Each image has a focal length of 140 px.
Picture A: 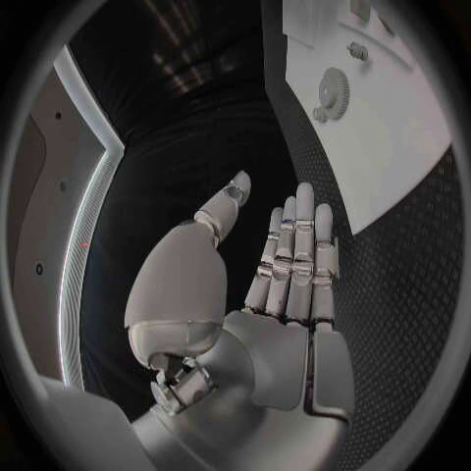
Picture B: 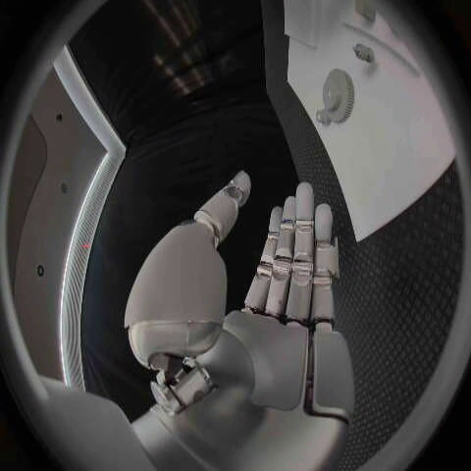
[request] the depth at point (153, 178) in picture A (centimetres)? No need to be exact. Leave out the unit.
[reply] 98
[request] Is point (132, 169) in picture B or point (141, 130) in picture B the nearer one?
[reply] point (132, 169) in picture B
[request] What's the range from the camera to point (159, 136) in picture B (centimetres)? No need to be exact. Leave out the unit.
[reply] 122
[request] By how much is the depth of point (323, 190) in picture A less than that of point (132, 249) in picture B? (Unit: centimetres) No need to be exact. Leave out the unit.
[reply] 61
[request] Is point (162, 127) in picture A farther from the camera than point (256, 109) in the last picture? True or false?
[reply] True.
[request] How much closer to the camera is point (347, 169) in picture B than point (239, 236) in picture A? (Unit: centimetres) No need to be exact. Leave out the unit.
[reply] 56
